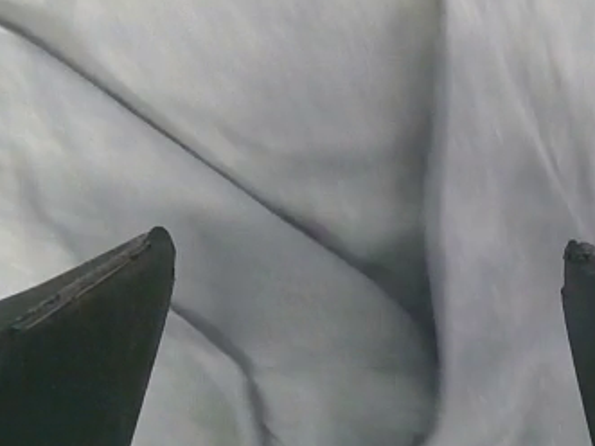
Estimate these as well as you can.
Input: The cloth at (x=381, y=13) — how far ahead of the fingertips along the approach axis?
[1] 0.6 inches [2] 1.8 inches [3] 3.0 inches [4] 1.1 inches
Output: 3
